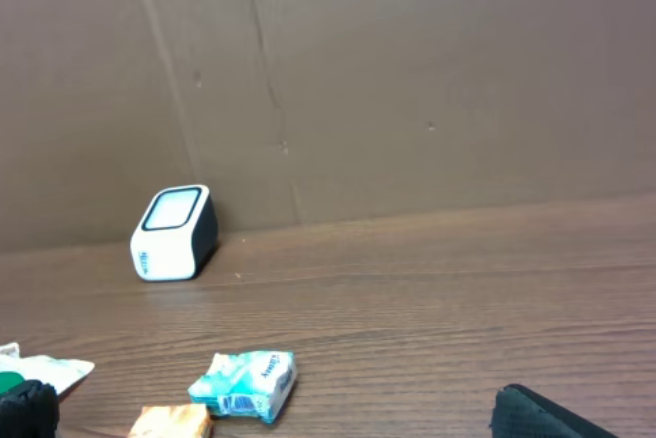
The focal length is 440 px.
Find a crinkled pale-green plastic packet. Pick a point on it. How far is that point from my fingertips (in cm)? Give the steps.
Where the fingertips would meet: pixel (283, 405), depth ≈ 9.5 cm
Crinkled pale-green plastic packet: pixel (243, 386), depth ≈ 32.6 cm
Forward = object depth - fingertip depth = 32.6 - 9.5 = 23.1 cm
Right of the fingertips ≈ -3.0 cm
Down from the fingertips ≈ 7.1 cm
Straight-line distance = √(forward² + right² + down²) = √(23.1² + (-3.0)² + 7.1²) = 24.4 cm
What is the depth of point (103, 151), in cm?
69.6
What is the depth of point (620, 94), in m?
0.500
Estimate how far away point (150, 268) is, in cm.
57.6
